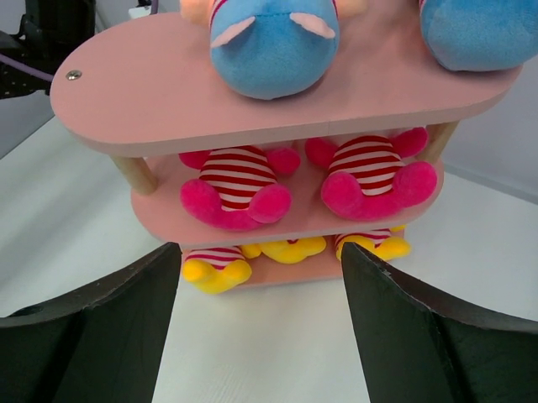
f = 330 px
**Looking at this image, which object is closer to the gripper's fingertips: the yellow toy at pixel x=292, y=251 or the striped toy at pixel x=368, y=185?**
The striped toy

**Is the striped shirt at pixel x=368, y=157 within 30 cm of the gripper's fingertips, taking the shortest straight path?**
Yep

